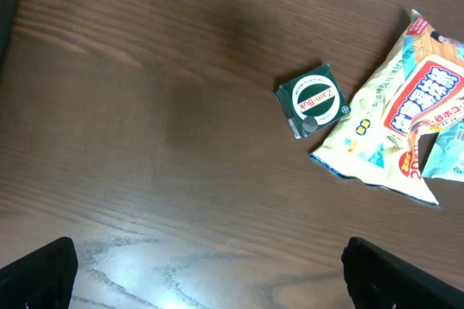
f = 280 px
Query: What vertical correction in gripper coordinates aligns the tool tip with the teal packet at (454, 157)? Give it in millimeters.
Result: The gripper should go 82 mm down.
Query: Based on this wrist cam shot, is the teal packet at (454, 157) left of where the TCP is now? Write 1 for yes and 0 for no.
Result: 0
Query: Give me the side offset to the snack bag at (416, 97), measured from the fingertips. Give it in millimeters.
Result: That's 220 mm right.
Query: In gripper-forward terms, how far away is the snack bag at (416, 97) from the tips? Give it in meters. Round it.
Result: Close to 0.22 m.
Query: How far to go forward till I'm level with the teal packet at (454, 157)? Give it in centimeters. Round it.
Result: Approximately 24 cm.
